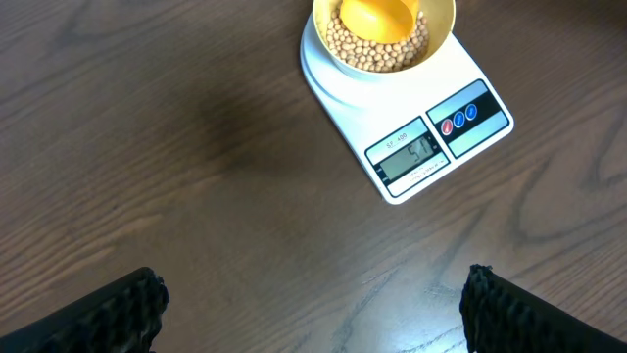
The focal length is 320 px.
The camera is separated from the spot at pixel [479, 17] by 13.9 in.
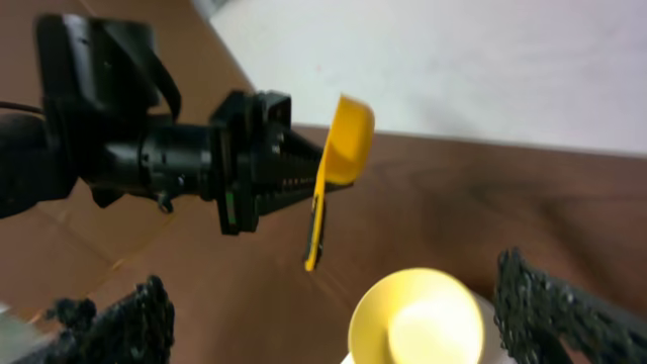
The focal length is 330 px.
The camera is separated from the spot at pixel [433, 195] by 19.7 in.
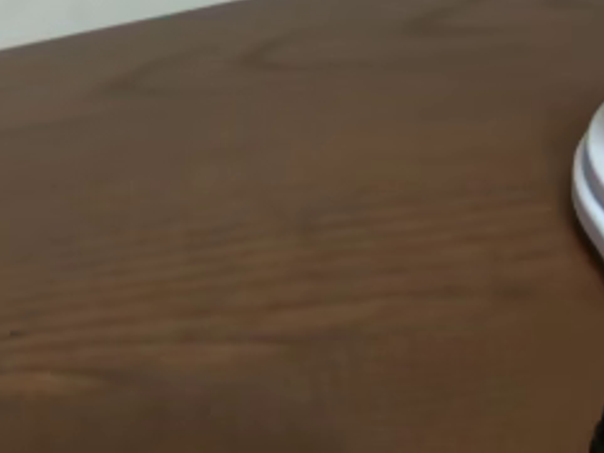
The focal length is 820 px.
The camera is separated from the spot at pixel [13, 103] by 20.0 in.
